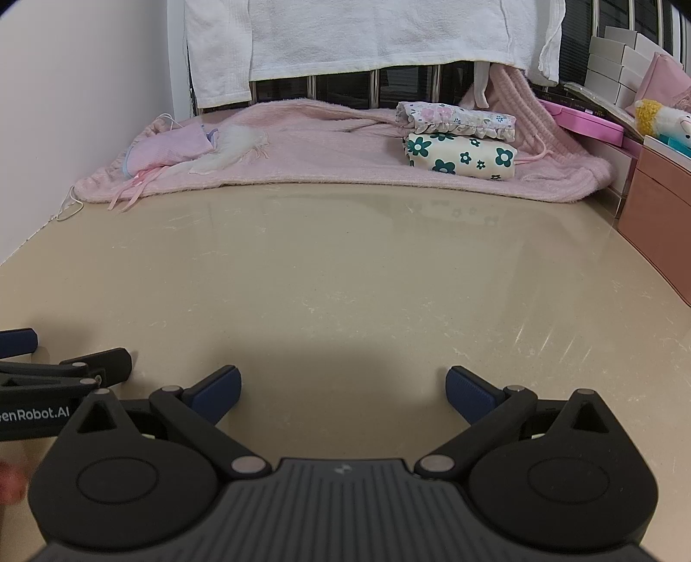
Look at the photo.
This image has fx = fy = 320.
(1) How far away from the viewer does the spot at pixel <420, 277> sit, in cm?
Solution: The spot at pixel <420, 277> sits 23 centimeters from the camera.
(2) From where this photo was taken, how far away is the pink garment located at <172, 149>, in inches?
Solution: From where the picture was taken, the pink garment located at <172, 149> is about 16 inches away.
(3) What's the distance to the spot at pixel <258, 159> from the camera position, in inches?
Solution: The spot at pixel <258, 159> is at a depth of 16 inches.
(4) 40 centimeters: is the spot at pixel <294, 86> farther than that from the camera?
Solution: Yes
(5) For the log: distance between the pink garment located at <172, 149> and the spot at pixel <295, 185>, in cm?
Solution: The actual distance between the pink garment located at <172, 149> and the spot at pixel <295, 185> is close to 24 centimeters.
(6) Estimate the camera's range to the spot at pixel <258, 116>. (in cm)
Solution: The spot at pixel <258, 116> lies at roughly 53 centimeters from the camera.
